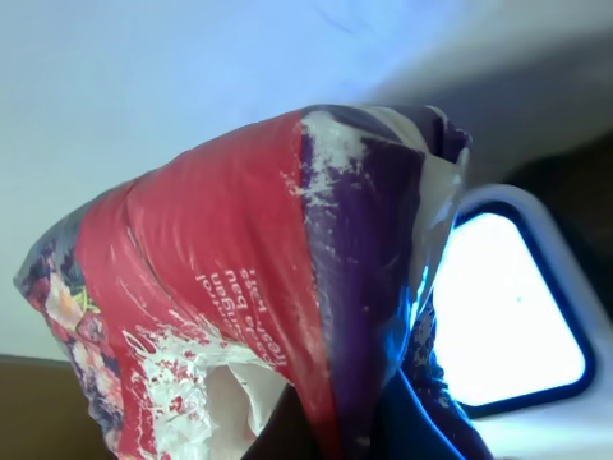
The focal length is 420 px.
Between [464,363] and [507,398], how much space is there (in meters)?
0.022

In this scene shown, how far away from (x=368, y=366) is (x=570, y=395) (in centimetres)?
12.7

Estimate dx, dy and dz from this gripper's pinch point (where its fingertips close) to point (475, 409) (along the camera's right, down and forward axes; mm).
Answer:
(68, 45, 83)

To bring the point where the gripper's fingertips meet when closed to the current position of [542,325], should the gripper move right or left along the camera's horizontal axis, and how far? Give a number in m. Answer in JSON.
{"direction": "right", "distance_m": 0.086}

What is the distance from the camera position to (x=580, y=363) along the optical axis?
144 millimetres

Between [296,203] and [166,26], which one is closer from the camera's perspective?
[296,203]

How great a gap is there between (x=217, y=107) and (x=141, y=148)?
2.35 inches

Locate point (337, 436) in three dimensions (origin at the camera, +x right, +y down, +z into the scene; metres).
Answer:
(0.005, 0.032, 0.064)

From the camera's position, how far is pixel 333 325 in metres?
0.065

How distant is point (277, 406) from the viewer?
0.068 metres

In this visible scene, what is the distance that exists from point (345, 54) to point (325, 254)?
0.476ft

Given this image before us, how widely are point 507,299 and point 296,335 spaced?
13.0cm

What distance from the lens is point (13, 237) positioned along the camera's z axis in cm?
33.8

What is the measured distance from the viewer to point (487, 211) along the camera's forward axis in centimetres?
17.5

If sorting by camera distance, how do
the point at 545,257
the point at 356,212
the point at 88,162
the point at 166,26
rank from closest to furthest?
1. the point at 356,212
2. the point at 545,257
3. the point at 166,26
4. the point at 88,162

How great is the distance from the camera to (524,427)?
6.29 inches

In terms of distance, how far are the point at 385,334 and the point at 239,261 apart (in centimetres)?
2.7

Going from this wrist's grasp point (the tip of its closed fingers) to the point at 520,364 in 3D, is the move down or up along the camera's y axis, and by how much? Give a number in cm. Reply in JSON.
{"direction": "down", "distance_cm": 2.0}

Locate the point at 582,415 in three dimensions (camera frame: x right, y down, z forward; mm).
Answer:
(100, 67, 142)

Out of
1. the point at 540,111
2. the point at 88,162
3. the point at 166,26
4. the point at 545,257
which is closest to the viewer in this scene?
the point at 545,257

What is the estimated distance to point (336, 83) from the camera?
0.648 ft

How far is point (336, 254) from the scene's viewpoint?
6.4cm

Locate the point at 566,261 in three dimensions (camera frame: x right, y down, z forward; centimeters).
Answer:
(9.9, 1.2, 15.1)

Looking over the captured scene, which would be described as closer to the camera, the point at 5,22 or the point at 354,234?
the point at 354,234

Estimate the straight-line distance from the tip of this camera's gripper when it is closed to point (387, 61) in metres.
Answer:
0.146

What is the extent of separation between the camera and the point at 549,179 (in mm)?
247

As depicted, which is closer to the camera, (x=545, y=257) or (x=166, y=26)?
(x=545, y=257)
